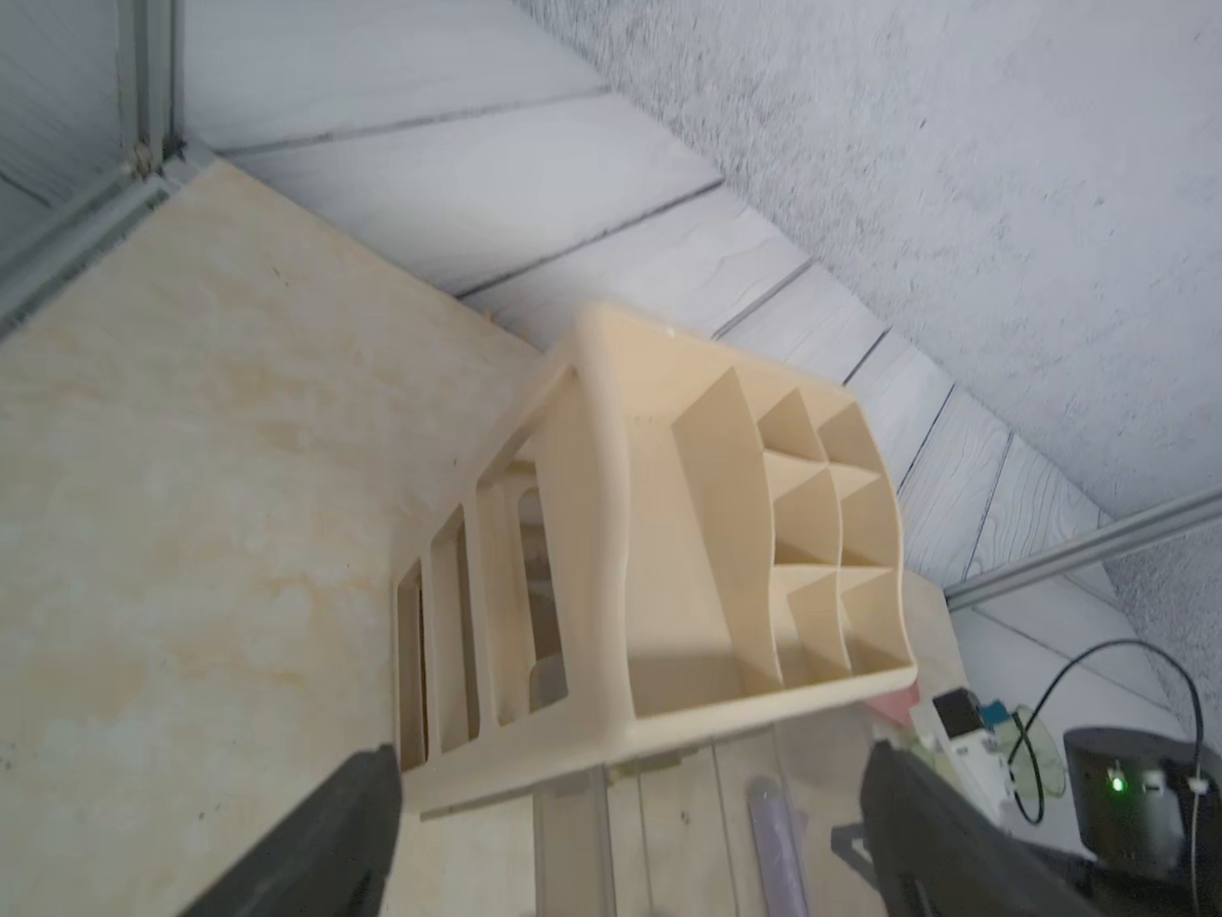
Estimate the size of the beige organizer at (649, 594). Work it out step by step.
Physical span ≈ 33.7 cm
Opposite edges: (396, 590), (882, 462)
Apparent span = √((882 - 396)² + (590 - 462)²) = 503 px
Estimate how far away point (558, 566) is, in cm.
23.0
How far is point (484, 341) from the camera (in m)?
0.580
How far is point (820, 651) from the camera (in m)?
0.274
